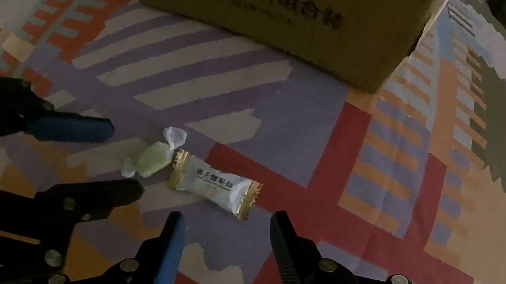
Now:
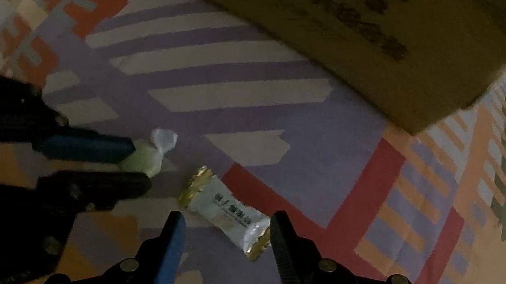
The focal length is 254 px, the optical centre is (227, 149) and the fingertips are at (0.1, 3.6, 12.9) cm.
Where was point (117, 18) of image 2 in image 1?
[97, 40]
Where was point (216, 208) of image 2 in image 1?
[200, 181]
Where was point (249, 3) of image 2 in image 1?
[209, 8]
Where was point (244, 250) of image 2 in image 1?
[234, 212]
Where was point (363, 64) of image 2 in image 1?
[312, 39]
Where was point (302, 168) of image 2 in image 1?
[275, 138]
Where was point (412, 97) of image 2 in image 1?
[360, 58]
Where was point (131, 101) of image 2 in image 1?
[120, 107]
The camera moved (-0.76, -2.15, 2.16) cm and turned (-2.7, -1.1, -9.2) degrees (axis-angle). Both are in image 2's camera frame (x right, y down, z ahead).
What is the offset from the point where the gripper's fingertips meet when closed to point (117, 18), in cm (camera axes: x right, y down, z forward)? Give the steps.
Match in image 1: (97, 40)
Lens distortion: too large to triangulate
Depth ≈ 18.5 cm
Right of the camera ≈ -9.7 cm
Down from the camera ≈ -11.5 cm
From the fingertips = (right, down, depth) − fingertips = (-9.7, -11.5, 18.5) − (0.1, 3.6, 12.9) = (-9.8, -15.1, 5.6) cm
Between the fingers? no
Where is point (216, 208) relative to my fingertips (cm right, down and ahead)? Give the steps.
Match in image 1: (200, 181)
Lens distortion: small
Without the rotation = (200, 181) rotated by (2.7, 1.1, 9.2) degrees = (201, 165)
Shift in y = 165 − 208 = -43 px
Pixels from centre = 165 − 149 = 16 px
Depth = (focal length × move down − pixels from centre × move ahead) / shift = (254 × (-2.15) − 16 × 2.16) / (-43) = (-546.1 − 34.56) / (-43) = -580.66 / (-43) = 13.5 cm
Right of the camera = (x − centre x) × depth / focal length = (216 − 227) × 13.5 / 254 = -0.6 cm
Down from the camera = (y − centre y) × depth / focal length = (208 − 149) × 13.5 / 254 = 3.1 cm
From the fingertips = (right, down, depth) − fingertips = (-0.6, 3.1, 13.5) − (0.1, 3.6, 12.9) = (-0.7, -0.5, 0.6) cm
Between the fingers? maybe
